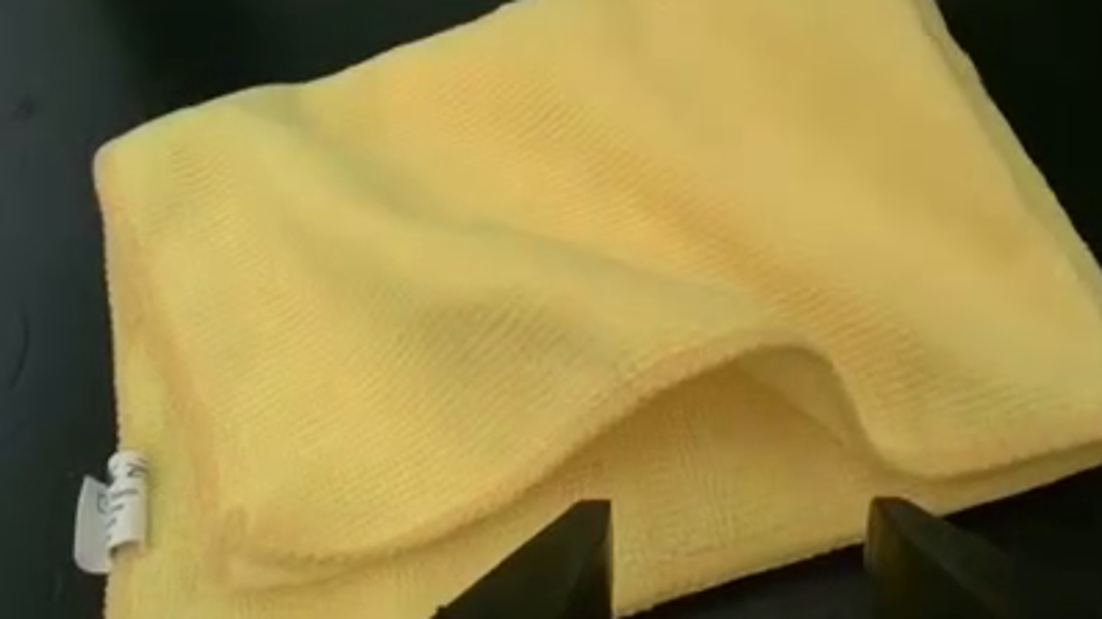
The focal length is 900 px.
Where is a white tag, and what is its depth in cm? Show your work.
Pixel: (115, 503)
Edges: (106, 574), (116, 455)
Apparent span = √((116 − 106)² + (574 − 455)²) = 119 px
Actual span ≈ 2.3 cm
Distance from the camera = focal length × actual span / apparent span = 900 × 2.3 / 119 = 17.4 cm
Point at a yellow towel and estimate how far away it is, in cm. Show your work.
Pixel: (639, 253)
Edges: (119, 428), (1017, 147)
Apparent span = √((1017 − 119)² + (428 − 147)²) = 941 px
Actual span ≈ 18.1 cm
Distance from the camera = focal length × actual span / apparent span = 900 × 18.1 / 941 = 17.3 cm
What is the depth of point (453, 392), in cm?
15.2
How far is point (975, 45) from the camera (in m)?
0.208
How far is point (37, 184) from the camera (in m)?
0.240
